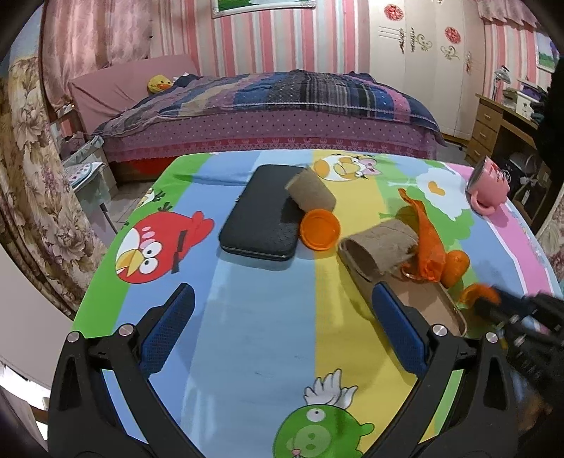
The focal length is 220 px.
Query: quick check: the orange lid located at (x=320, y=228) or the orange plastic bag located at (x=431, y=256) closer to cam?
Result: the orange plastic bag
Query: For my lab report, what is the width of the orange lid located at (x=320, y=228)?
Result: 4.0 cm
Query: Give an estimate of the distance between the orange plastic bag located at (x=431, y=256) and the black case located at (x=261, y=228).
Result: 16.6 cm
Query: how far away is the black case located at (x=261, y=228) from the camera in this shot
Result: 22.1 cm
